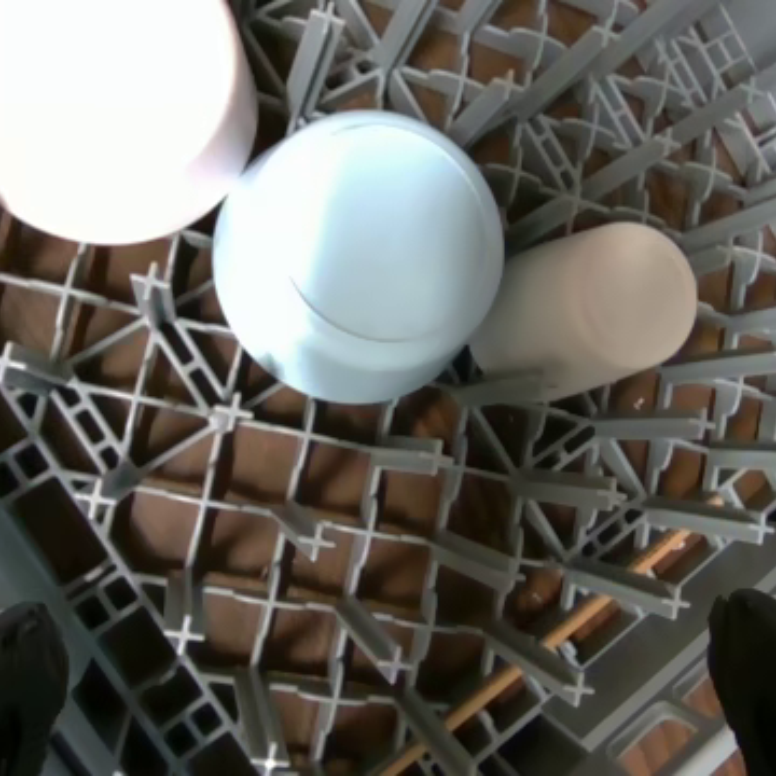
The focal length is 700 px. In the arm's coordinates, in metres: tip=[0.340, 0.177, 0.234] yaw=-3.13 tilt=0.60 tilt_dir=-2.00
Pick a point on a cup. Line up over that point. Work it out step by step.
Cup: at (358, 244)
Going straight down, the gripper lands at: (228, 503)
Error right in the image ≈ 0.036 m
Error up in the image ≈ 0.099 m
Image right, in the arm's axes = (cos(yaw), sin(yaw)) = (cos(-3.13), sin(-3.13)) = (-1.000, -0.012)
Image up, in the arm's axes = (-sin(yaw), cos(yaw)) = (0.012, -1.000)
Move = error right × image right + error up × image up = 0.036 × (-1.000, -0.012) + 0.099 × (0.012, -1.000) = (-0.035, -0.099) m
Target = tip + move = (0.340, 0.177) + (-0.035, -0.099) = (0.305, 0.078) m
Distance to move = √((-0.035)² + (-0.099)²) = 0.105 m
Lined up to begin with (within 0.02 m)? 0.105 ≥ 0.02, so no
